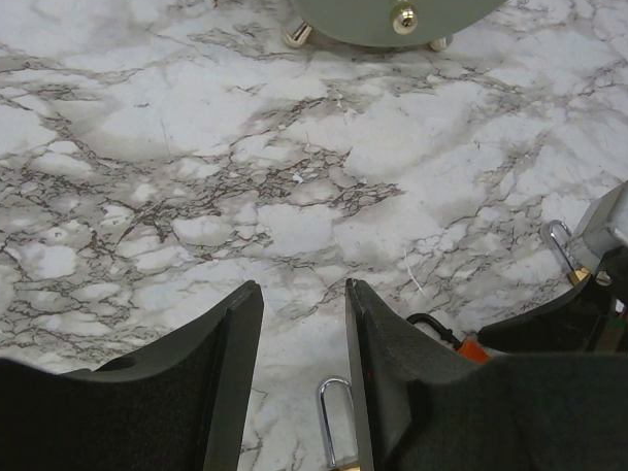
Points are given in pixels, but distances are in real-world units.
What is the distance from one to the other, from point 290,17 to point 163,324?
0.294 m

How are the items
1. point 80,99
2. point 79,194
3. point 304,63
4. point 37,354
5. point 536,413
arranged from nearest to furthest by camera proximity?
point 536,413, point 37,354, point 79,194, point 80,99, point 304,63

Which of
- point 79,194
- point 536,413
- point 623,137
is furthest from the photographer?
point 623,137

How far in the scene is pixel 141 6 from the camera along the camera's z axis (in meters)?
0.335

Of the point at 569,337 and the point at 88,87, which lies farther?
the point at 88,87

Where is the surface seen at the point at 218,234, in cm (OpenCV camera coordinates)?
(-6.7, -0.1, 28.4)

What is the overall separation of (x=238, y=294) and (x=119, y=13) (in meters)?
0.311

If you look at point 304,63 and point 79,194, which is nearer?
point 79,194

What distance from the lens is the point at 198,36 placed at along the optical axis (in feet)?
1.112

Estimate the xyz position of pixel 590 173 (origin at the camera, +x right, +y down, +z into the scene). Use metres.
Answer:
(0.287, -0.064, 0.409)

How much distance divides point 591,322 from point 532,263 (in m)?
0.130

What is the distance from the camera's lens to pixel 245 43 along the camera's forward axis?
1.147ft

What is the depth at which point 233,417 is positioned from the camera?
0.100 metres

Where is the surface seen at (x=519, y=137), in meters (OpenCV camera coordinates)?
(0.206, -0.098, 0.400)

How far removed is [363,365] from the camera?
0.307 feet

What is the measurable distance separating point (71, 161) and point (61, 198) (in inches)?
1.10

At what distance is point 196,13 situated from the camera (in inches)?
13.66

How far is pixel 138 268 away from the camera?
0.860 ft

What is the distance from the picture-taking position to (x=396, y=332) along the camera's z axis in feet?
0.302

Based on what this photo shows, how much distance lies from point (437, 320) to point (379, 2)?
25.1 cm

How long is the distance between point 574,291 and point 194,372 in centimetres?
23.2

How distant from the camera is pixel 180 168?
29.4 centimetres
